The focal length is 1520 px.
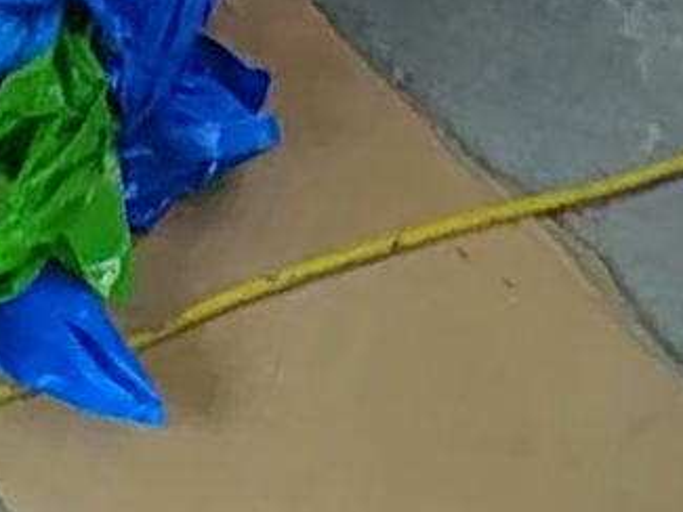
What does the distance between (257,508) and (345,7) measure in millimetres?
315

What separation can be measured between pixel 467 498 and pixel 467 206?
0.167 metres

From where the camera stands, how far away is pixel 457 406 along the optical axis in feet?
2.634

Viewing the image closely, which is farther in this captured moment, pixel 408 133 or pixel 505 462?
pixel 408 133

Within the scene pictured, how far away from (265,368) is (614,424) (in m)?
0.184

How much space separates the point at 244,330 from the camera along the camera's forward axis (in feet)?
2.662

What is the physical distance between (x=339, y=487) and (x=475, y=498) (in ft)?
0.233

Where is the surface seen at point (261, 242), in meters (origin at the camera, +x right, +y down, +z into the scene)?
(-0.044, -0.008, 0.834)

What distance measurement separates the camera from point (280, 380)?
805 millimetres

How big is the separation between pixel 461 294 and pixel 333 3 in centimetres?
21.0

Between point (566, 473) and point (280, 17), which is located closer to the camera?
point (566, 473)

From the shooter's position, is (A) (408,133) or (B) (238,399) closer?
(B) (238,399)

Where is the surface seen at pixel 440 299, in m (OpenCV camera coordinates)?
(0.053, 0.023, 0.826)

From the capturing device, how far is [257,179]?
0.849 metres

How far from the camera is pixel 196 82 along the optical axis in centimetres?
83.3

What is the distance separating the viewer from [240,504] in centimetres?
79.1

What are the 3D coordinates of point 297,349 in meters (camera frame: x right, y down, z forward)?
(-0.024, 0.050, 0.811)

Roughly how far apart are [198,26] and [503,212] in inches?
7.84

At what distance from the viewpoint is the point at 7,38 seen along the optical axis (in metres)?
0.792

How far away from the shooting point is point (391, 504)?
79.3 cm

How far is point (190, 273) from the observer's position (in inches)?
32.10
